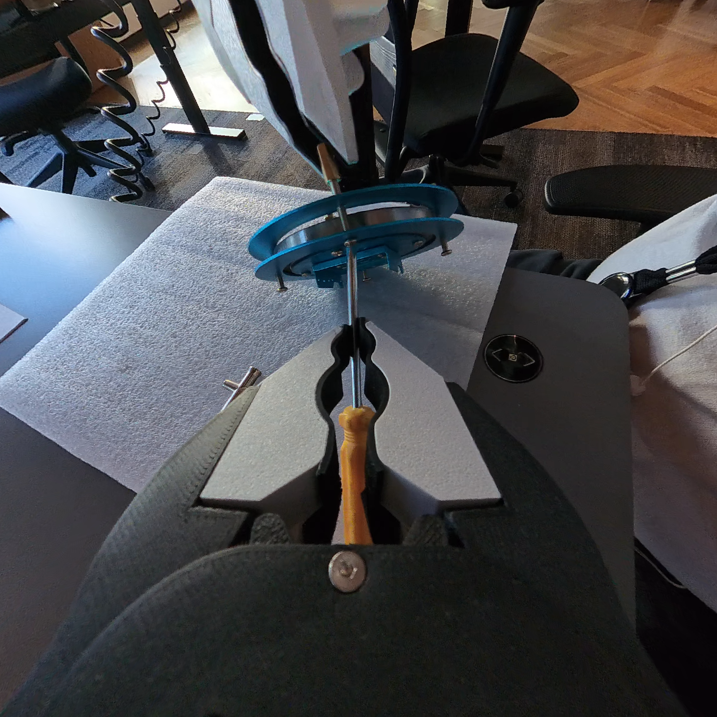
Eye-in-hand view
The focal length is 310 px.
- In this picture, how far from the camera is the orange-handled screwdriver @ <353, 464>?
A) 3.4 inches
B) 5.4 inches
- B
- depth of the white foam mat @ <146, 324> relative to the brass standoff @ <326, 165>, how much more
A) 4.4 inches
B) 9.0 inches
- A
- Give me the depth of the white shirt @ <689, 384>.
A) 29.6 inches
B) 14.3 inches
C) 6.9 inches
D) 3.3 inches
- C
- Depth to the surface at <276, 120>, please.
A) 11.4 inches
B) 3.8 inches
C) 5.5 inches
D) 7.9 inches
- C
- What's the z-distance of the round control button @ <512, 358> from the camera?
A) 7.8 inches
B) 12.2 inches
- A
